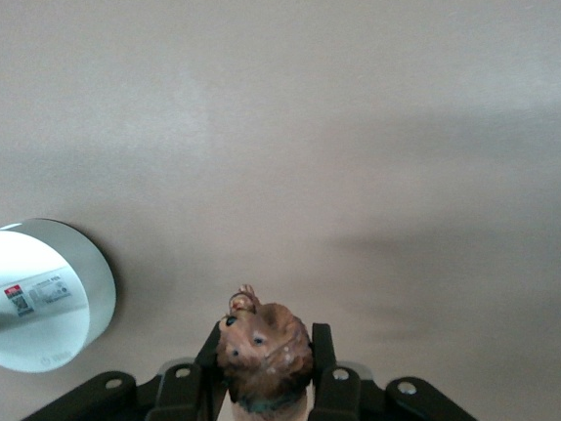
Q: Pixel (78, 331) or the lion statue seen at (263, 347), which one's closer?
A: The lion statue seen at (263, 347).
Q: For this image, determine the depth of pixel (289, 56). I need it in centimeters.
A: Close to 26.2 centimeters.
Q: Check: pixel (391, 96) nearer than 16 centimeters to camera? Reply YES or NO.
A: NO
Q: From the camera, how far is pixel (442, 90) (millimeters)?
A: Roughly 254 millimeters from the viewpoint.
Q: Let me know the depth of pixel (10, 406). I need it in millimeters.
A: About 356 millimeters from the camera.
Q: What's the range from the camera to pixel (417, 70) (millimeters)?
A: Depth: 254 millimeters.
